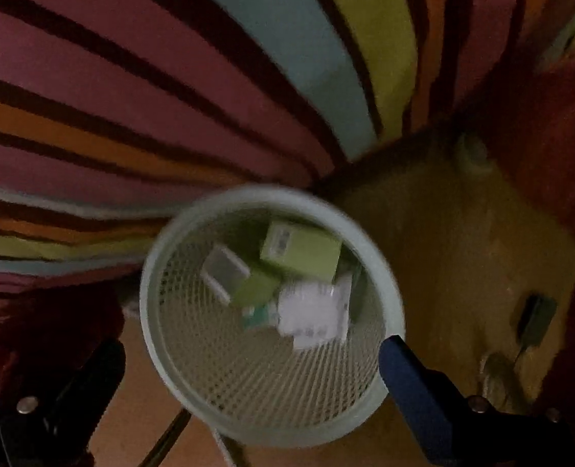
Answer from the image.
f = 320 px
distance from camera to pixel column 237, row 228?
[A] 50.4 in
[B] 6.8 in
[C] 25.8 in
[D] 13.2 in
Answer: D
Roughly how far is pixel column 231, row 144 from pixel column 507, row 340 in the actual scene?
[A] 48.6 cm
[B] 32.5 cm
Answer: A
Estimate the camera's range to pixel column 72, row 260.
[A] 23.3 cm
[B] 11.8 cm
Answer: A
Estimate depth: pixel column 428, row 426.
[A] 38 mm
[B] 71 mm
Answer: B
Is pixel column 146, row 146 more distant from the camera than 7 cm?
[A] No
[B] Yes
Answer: B
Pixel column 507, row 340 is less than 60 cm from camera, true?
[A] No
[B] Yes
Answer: B
